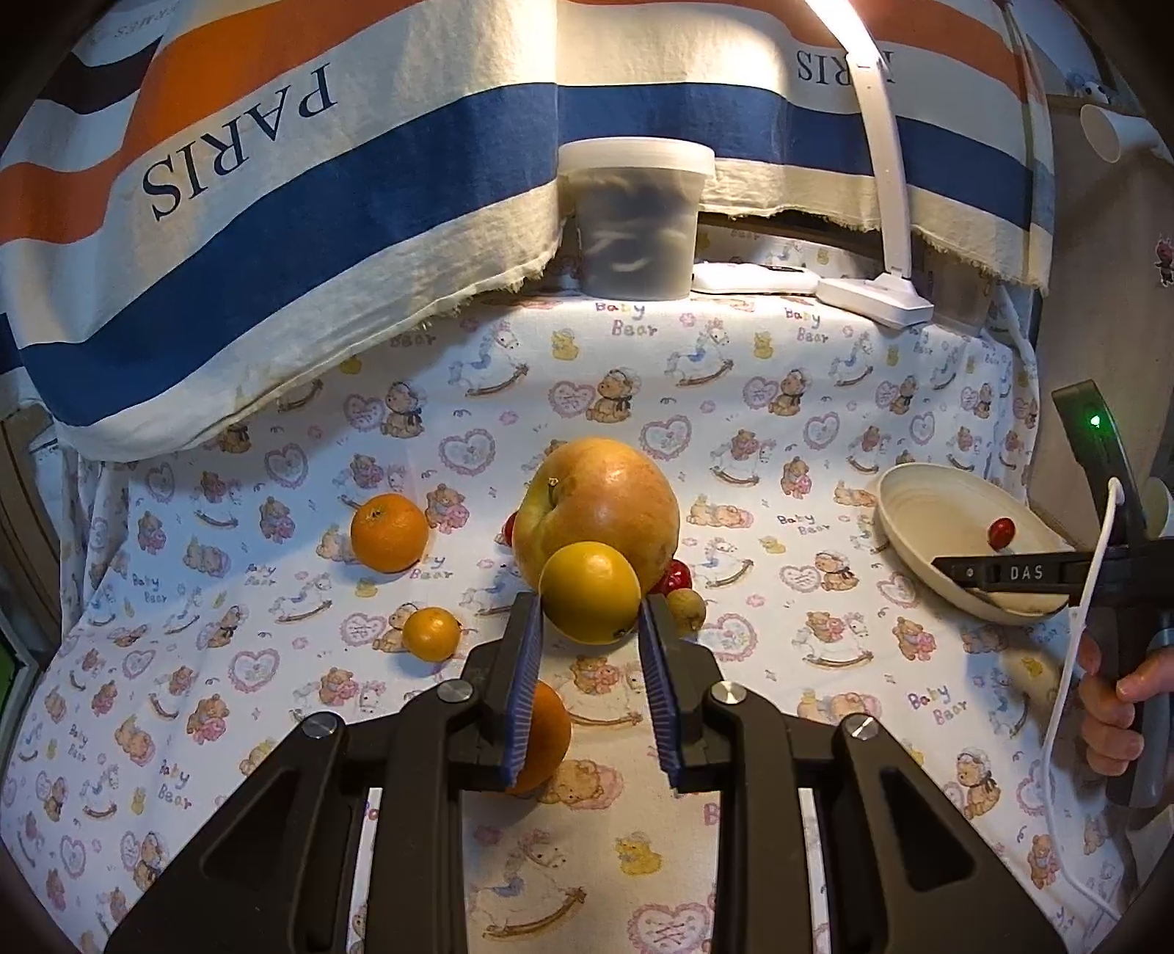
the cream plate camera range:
11 in.
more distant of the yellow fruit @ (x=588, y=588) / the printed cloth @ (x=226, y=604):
The printed cloth.
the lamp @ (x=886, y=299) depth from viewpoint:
11 in.
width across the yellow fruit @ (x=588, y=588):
1 in.
